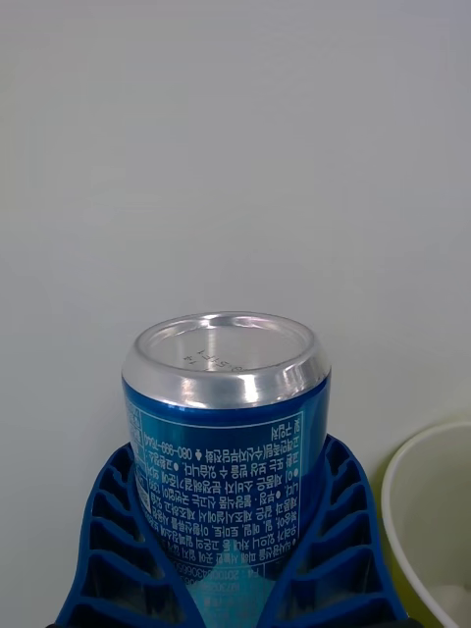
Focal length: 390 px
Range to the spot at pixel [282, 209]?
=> 22.3 centimetres
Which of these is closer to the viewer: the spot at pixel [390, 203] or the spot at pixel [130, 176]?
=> the spot at pixel [130, 176]
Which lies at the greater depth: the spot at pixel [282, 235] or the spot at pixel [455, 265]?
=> the spot at pixel [455, 265]
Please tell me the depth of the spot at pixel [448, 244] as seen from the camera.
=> 28.4 centimetres
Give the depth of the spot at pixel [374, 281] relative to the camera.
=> 26.9 centimetres
